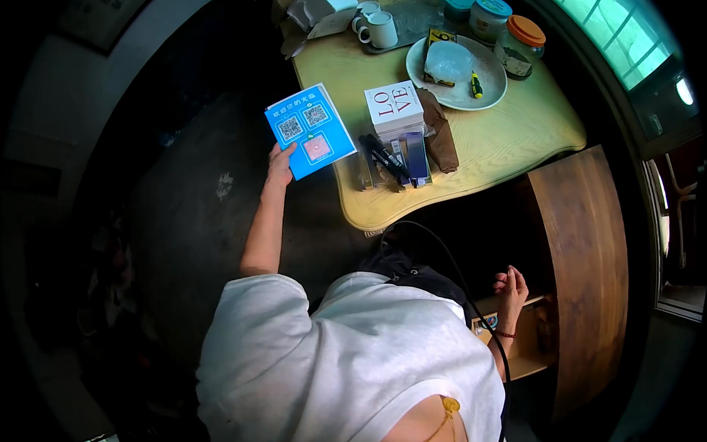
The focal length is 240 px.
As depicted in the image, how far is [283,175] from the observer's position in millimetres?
476

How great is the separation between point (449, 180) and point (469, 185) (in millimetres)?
54

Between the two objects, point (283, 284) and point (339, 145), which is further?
point (339, 145)

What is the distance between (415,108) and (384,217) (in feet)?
0.916

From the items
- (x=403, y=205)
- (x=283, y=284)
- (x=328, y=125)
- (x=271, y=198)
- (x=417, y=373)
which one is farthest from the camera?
(x=403, y=205)

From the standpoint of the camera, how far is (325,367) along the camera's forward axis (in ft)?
0.488

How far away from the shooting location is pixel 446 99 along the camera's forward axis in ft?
1.828

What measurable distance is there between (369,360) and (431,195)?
478 millimetres

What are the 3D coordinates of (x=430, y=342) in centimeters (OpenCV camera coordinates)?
(7.8, 12.3, 20.7)

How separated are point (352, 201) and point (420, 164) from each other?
0.663 ft

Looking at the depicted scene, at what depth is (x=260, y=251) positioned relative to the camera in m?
0.386

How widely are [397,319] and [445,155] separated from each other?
0.443 metres

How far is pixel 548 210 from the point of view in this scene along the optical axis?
0.409 meters

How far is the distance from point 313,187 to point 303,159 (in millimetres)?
929

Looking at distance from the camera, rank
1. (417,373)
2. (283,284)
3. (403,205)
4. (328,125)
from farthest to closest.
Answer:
(403,205), (328,125), (283,284), (417,373)

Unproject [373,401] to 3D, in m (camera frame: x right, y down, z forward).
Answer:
(0.015, 0.137, 0.140)

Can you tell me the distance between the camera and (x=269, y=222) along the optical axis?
1.390 ft

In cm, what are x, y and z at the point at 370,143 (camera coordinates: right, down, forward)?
(4.0, -18.7, 54.4)

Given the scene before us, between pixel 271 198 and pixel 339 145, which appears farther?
pixel 339 145

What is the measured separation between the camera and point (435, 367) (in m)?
0.193

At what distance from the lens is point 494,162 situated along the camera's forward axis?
0.532 metres

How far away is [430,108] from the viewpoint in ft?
1.754

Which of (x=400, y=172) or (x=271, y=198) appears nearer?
(x=271, y=198)
